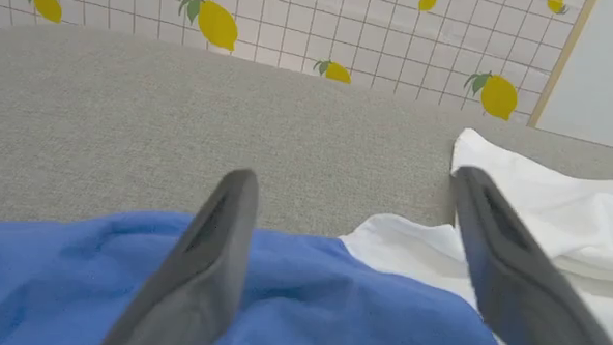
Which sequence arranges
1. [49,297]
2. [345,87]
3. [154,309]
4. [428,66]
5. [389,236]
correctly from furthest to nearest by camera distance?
[428,66] → [345,87] → [389,236] → [49,297] → [154,309]

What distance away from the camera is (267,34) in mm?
1008

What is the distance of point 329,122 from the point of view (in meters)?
0.420

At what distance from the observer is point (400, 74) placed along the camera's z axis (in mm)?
1020

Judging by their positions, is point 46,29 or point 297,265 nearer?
point 297,265

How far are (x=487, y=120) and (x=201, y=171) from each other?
312 millimetres

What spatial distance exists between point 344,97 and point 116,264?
29.3cm

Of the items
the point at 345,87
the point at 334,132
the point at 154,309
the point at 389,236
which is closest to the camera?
the point at 154,309

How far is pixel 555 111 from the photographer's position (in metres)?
1.187

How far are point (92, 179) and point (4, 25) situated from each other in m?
0.945

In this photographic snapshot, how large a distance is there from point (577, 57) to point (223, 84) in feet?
3.231

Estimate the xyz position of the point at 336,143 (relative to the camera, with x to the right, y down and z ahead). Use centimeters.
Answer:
(2.2, -2.3, 39.0)

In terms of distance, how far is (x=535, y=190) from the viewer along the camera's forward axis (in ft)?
1.264

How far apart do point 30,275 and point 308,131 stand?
22.8 centimetres

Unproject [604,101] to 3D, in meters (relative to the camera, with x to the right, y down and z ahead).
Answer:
(0.717, -0.174, 1.169)

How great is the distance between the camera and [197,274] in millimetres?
83

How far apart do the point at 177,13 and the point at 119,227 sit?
0.851 metres

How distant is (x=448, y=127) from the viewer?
467 millimetres

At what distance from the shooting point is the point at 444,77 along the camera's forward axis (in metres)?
1.012

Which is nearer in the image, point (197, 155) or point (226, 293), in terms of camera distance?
point (226, 293)

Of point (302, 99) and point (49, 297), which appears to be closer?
point (49, 297)

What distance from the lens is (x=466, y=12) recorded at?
3.076 feet

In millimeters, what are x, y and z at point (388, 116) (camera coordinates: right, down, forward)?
(74, -52, 457)
